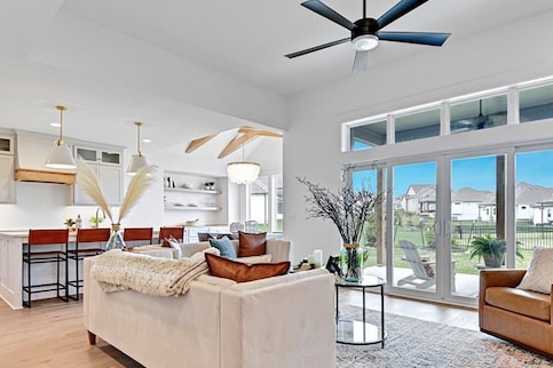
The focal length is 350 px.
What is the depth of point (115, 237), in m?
3.45
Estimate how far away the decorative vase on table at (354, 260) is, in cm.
327.5
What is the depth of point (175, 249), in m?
4.18
